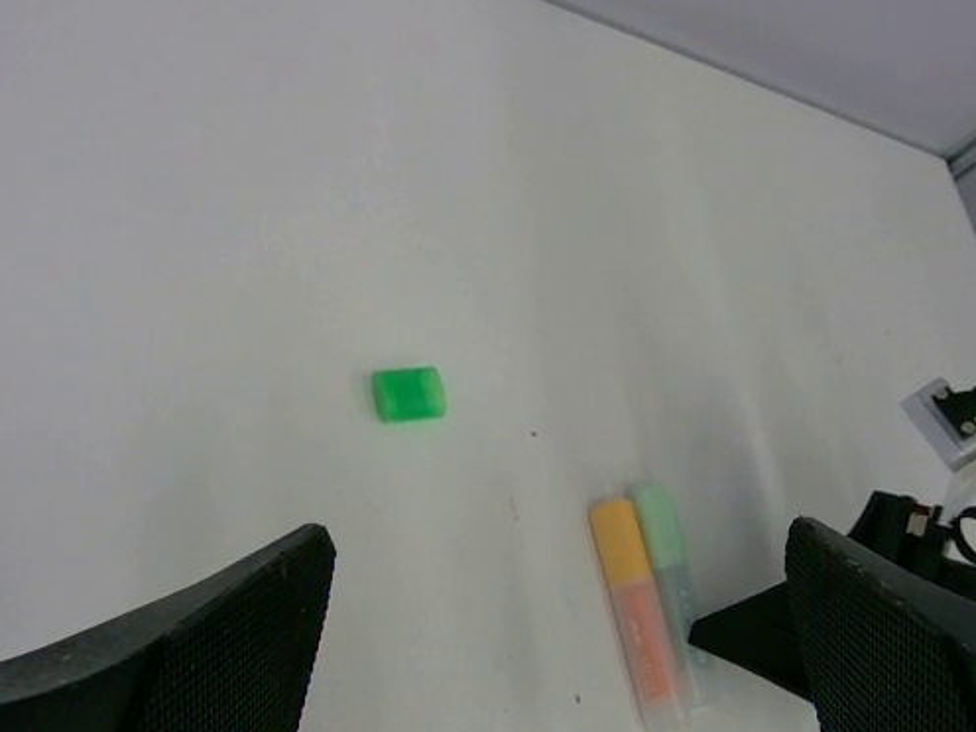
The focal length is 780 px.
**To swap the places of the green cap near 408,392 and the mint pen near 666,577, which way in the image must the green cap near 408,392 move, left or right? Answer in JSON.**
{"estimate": "right"}

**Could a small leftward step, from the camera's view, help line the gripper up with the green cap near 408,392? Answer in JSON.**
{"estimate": "yes"}

